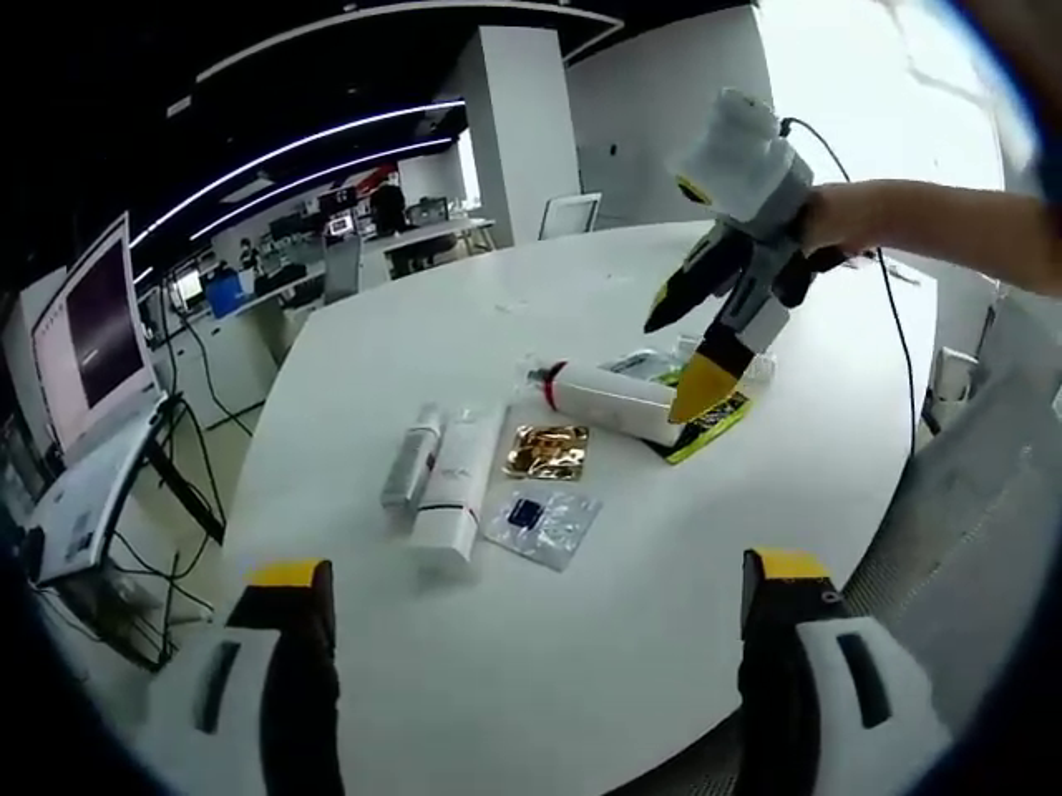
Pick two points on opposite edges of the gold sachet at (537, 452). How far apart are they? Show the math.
True size: about 6.6 cm
Endpoints: (508, 452), (586, 452)
Size in pixels = 586 - 508 = 78 px
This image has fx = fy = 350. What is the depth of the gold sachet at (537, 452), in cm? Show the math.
Distance from the camera = focal length * true size / size in pixels = 350 * 6.6 / 78 = 29.6 cm
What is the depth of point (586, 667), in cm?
14.8
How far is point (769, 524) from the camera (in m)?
0.20
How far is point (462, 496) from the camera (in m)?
0.23
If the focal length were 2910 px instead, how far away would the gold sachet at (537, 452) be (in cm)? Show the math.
Distance from the camera = focal length * true size / size in pixels = 2910 * 6.6 / 78 = 246.2 cm
